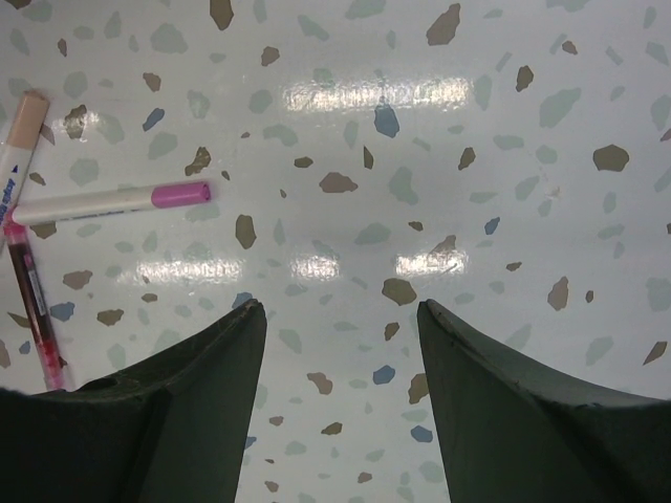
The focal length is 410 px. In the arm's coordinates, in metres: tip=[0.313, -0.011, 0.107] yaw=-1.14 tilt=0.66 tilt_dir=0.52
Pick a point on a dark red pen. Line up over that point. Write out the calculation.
Dark red pen: pixel (52, 362)
Spot straight below the gripper: (353, 252)
Offset right in the image: about -0.198 m
Offset up in the image: about -0.075 m
Image right, in the arm's axes = (cos(yaw), sin(yaw)) = (cos(-1.14), sin(-1.14)) = (0.418, -0.909)
Image up, in the arm's axes = (-sin(yaw), cos(yaw)) = (0.909, 0.418)
Move = offset right * image right + offset up * image up = -0.198 * (0.418, -0.909) + (-0.075) * (0.909, 0.418) = (-0.151, 0.149) m
Goal = tip + move = (0.313, -0.011) + (-0.151, 0.149) = (0.162, 0.138) m
Length of the move = sqrt((-0.151)^2 + 0.149^2) = 0.212 m
Lined up before moving (within 0.02 m)? 0.212 >= 0.02, so no
